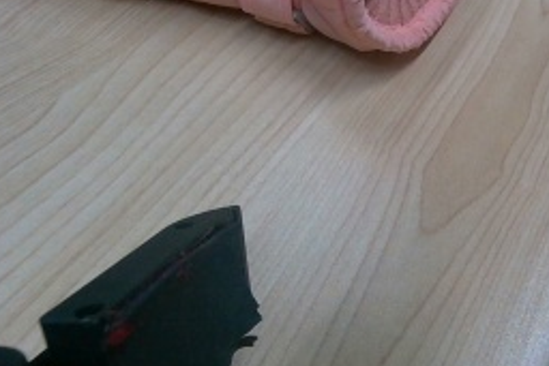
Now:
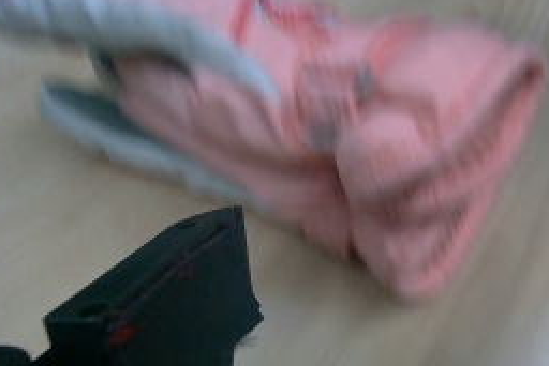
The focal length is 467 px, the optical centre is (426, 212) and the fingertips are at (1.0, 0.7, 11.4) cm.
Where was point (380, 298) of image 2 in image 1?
[355, 59]
